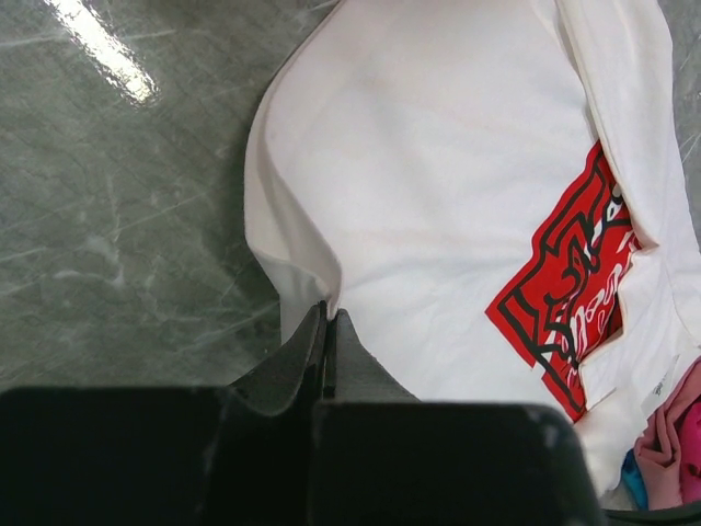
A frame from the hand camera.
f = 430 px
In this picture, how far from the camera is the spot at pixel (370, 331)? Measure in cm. 25.5 centimetres
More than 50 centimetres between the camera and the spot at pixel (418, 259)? no
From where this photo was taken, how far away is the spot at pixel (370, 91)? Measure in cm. 21.3 centimetres
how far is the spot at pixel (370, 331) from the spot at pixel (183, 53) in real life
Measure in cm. 17.0 centimetres
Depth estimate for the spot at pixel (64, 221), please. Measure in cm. 16.1 centimetres
